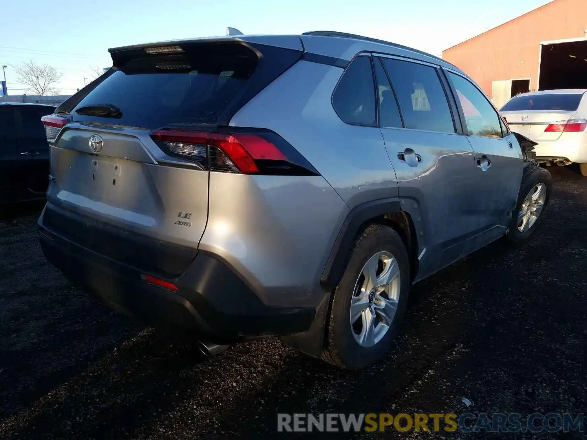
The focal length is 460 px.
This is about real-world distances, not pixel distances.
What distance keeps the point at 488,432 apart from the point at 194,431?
54.7 inches

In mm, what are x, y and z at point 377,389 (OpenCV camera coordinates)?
(455, 917, 2504)

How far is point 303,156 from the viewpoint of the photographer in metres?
2.04

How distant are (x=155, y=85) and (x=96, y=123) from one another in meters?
0.36

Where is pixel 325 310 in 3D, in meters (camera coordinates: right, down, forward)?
(0.16, 0.45, 2.31)

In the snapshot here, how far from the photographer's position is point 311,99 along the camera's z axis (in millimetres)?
2178

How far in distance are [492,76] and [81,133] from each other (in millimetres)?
26741

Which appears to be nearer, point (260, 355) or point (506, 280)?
point (260, 355)

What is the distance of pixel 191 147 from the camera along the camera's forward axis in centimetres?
190

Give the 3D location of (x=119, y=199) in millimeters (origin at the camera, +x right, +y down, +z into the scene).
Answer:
(-832, -100, 2187)

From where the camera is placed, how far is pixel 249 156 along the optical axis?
1.87 metres

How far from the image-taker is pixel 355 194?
2.28 meters

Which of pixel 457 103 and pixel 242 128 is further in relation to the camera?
pixel 457 103

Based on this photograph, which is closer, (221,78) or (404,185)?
(221,78)

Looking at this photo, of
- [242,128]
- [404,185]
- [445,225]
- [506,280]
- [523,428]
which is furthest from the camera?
[506,280]

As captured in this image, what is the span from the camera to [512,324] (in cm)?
324

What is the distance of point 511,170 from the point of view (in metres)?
4.16

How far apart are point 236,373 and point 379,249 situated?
1.08m

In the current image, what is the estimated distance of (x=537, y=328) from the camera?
3.18 metres

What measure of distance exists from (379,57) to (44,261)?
3.64 m

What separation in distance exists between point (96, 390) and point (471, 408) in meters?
1.96

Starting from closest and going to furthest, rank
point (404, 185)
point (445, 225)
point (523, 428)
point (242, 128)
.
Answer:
1. point (242, 128)
2. point (523, 428)
3. point (404, 185)
4. point (445, 225)

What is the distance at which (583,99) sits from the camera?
8.24 meters
